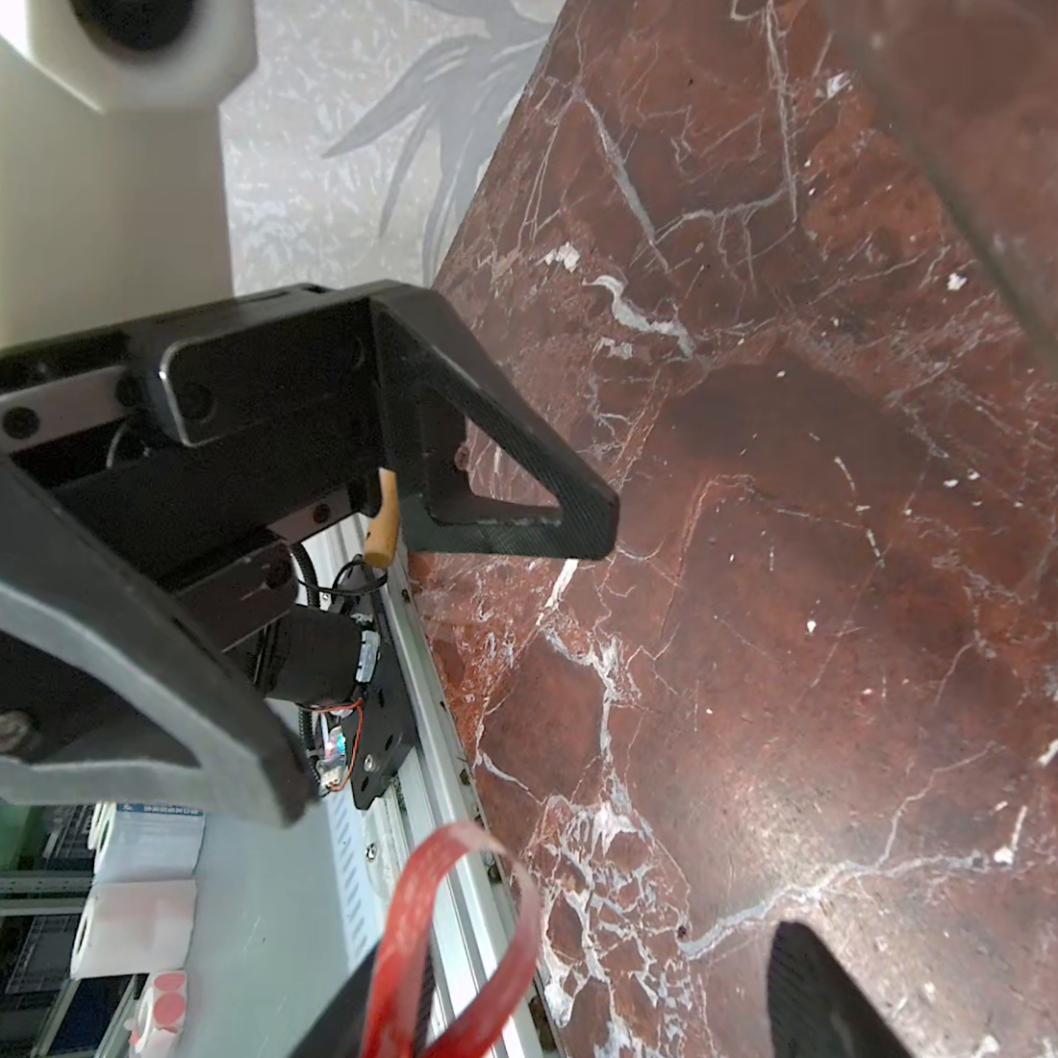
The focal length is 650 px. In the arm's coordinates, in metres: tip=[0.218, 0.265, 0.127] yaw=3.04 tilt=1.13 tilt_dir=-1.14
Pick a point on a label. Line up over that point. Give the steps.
Label: pixel (410, 941)
Spot straight below the gripper: (941, 928)
Gap right in the picture: about -0.010 m
Gap up in the picture: about 0.001 m
Picture right, in the arm's axes = (cos(yaw), sin(yaw)) = (cos(3.04), sin(3.04)) = (-0.995, 0.101)
Picture up, in the arm's axes = (-sin(yaw), cos(yaw)) = (-0.101, -0.995)
Move = gap right * picture right + gap up * picture up = -0.010 * (-0.995, 0.101) + 0.001 * (-0.101, -0.995) = (0.010, -0.002) m
Goal = tip + move = (0.218, 0.265) + (0.010, -0.002) = (0.228, 0.263) m
Length of the move = sqrt(0.010^2 + (-0.002)^2) = 0.010 m
Lined up before the move (within 0.02 m)? 0.010 < 0.02, so yes
